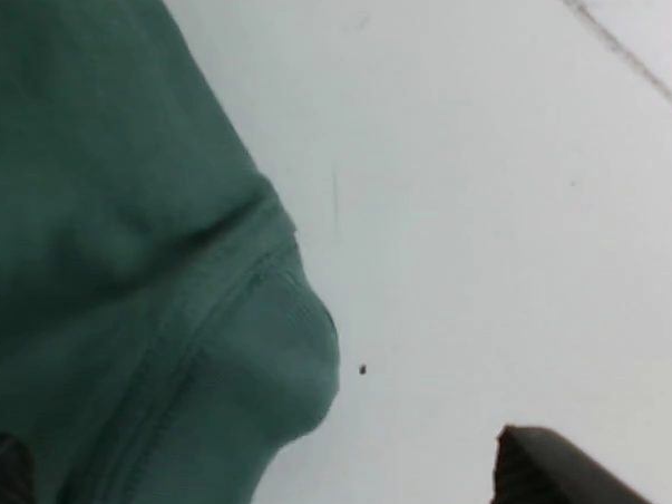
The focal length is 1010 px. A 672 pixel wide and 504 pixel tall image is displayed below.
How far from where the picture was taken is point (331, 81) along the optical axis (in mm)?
197

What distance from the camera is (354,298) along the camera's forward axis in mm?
209

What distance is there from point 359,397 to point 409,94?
0.210 ft

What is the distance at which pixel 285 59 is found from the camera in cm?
19.5

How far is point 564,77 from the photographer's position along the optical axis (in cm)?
19.9

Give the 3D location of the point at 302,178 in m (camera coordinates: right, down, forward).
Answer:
(-0.007, -0.015, 0.202)

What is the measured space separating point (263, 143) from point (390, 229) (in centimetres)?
3.1

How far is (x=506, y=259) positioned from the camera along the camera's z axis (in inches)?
8.20

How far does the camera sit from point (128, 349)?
18.9cm

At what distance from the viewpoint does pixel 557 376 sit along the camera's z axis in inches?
8.48

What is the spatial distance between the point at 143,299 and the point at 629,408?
4.04 inches

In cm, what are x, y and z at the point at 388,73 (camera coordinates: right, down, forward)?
(1.0, -3.5, 19.7)

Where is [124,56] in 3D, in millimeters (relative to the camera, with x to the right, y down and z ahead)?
(-39, -37, 184)

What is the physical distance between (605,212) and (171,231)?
0.085 meters

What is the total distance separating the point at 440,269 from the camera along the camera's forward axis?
0.208 meters

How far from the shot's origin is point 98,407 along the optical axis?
0.620 feet

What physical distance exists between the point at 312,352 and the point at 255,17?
67mm

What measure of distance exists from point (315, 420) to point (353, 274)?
0.031 m
